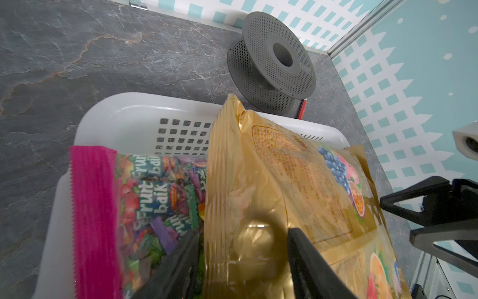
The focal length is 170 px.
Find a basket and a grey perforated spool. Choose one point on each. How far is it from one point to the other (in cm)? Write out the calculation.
Basket: at (135, 122), depth ≈ 14.2 cm
Grey perforated spool: at (291, 78), depth ≈ 33.6 cm
Gap in the image plane ≈ 21.9 cm
Depth gap = 33.6 - 14.2 = 19.4 cm
Total distance = sqrt(gap in the image plane^2 + depth gap^2) = sqrt(21.9^2 + 19.4^2) = 29.3 cm
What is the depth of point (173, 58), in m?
0.289
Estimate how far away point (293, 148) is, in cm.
15.2
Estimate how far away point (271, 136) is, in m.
0.139
